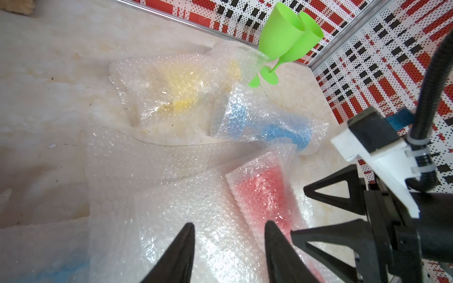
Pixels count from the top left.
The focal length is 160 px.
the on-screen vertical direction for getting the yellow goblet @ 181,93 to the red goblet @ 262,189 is down
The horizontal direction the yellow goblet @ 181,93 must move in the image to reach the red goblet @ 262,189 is right.
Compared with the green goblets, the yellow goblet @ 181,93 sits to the left in the photo.
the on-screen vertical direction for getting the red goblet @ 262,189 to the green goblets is up
